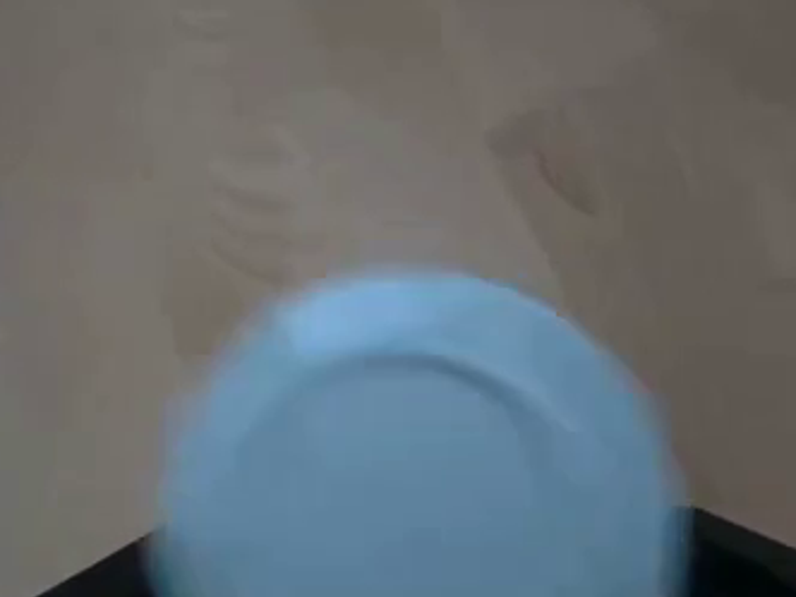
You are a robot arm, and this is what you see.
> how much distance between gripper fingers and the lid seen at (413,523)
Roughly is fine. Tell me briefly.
The Euclidean distance from the gripper fingertips to the lid seen at (413,523) is 0.03 metres.
